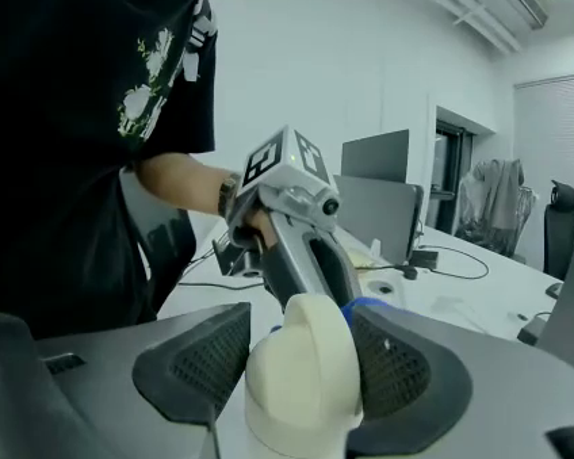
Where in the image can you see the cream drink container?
[298,397]

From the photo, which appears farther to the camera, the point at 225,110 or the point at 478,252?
the point at 225,110

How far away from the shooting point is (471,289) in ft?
1.418

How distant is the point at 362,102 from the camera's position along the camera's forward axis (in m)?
1.306

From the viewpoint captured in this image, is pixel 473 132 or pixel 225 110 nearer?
pixel 225 110

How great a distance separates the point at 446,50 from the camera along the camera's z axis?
1200 millimetres

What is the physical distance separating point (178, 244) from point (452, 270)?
112.9cm

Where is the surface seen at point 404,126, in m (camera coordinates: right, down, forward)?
(0.964, -0.835, 1.392)

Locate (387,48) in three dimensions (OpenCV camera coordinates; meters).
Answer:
(0.825, -1.488, 1.179)

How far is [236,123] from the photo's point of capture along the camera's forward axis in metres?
1.257

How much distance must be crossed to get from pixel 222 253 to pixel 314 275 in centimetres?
12.0

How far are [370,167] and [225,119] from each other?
99.6 centimetres

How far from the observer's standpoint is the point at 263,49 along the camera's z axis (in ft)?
3.659

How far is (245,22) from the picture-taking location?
3.378 ft

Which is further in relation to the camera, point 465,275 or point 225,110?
point 225,110

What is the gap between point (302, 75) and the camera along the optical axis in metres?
1.204

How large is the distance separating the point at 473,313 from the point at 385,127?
1.490 m

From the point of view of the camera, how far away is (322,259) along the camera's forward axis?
19.7 centimetres
